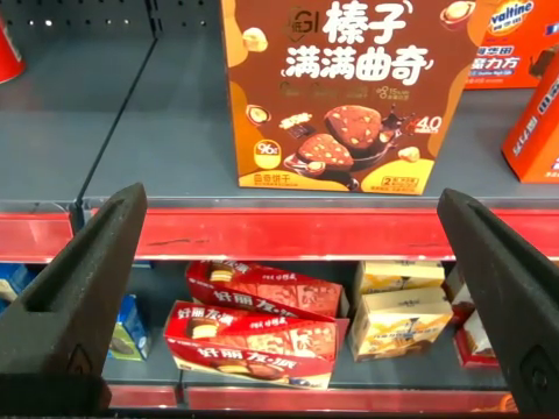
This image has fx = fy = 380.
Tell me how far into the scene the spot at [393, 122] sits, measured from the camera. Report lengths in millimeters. about 233 mm
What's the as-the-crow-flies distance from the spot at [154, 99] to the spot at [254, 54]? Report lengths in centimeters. about 21.0 cm
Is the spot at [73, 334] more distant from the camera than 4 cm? yes
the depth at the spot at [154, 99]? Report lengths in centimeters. about 37.8 cm
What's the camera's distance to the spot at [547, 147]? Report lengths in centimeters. about 26.3 cm
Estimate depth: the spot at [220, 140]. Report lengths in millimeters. about 331 mm
